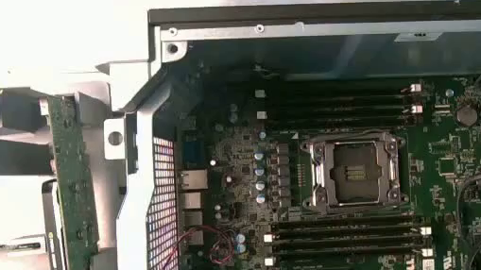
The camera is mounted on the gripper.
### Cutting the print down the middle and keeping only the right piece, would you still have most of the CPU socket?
Yes

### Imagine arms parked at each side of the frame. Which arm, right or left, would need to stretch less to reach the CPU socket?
Right

